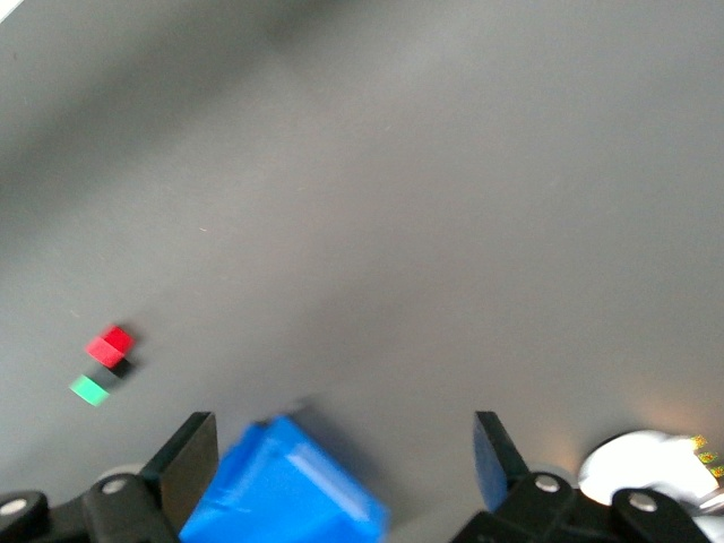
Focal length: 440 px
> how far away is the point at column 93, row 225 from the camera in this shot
54.9 centimetres
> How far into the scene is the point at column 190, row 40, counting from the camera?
48.3 centimetres
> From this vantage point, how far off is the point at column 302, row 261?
57.4 centimetres
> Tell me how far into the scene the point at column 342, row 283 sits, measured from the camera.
58.4 centimetres
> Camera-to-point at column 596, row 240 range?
56.8 centimetres
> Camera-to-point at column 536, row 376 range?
62.8 centimetres
